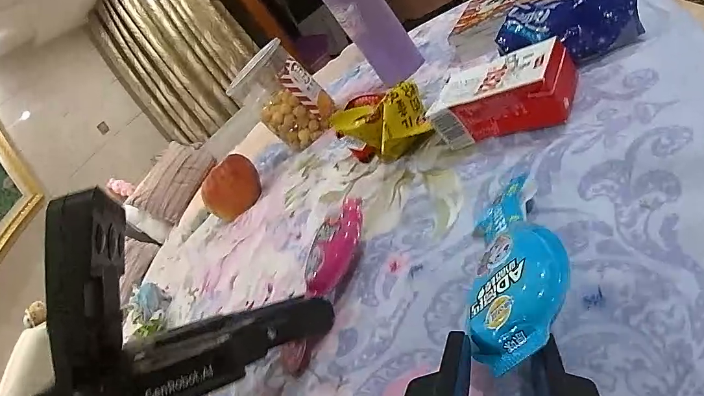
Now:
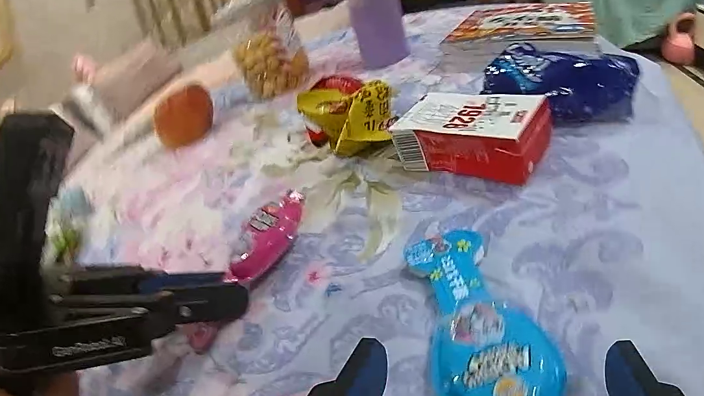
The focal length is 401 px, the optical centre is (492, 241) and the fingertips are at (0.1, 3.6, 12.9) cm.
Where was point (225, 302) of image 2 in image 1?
[309, 316]
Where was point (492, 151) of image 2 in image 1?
[526, 100]
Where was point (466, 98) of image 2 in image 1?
[486, 66]
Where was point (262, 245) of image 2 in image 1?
[332, 254]
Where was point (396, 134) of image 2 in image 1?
[433, 117]
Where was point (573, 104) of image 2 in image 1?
[587, 40]
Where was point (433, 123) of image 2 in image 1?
[464, 96]
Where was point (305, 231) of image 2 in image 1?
[376, 234]
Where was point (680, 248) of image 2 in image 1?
out of view
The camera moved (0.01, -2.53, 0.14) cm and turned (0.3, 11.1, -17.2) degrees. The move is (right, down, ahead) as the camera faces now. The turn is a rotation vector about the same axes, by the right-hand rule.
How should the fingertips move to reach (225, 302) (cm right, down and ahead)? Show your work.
Same point in image 1: (309, 316)
Lens distortion: too large to triangulate
Depth by eye ~ 16.7 cm
Right of the camera ~ -13.4 cm
Down from the camera ~ 3.1 cm
From the fingertips = (right, down, depth) - fingertips = (-13.4, 3.1, 16.7) - (0.1, 3.6, 12.9) = (-13.5, -0.5, 3.8) cm
Between the fingers? no
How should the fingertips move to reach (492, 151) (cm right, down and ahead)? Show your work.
Same point in image 1: (526, 100)
Lens distortion: too large to triangulate
Depth by eye ~ 20.6 cm
Right of the camera = (x - centre x) * depth / focal length = (492 - 492) * 20.6 / 401 = 0.0 cm
Down from the camera = (y - centre y) * depth / focal length = (151 - 241) * 20.6 / 401 = -4.6 cm
From the fingertips = (right, down, depth) - fingertips = (0.0, -4.6, 20.6) - (0.1, 3.6, 12.9) = (-0.1, -8.2, 7.7) cm
Between the fingers? no
